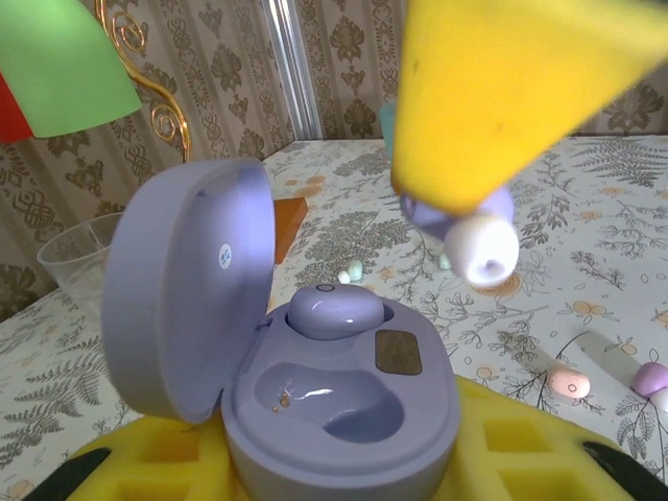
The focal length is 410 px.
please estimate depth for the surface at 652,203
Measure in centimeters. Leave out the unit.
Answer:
37.9
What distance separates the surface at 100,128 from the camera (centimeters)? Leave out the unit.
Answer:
50.1
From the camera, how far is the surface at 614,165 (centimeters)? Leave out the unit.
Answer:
45.9
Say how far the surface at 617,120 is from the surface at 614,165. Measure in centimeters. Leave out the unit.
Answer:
15.7
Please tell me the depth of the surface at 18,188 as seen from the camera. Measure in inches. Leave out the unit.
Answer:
17.1
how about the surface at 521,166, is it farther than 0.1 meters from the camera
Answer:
no
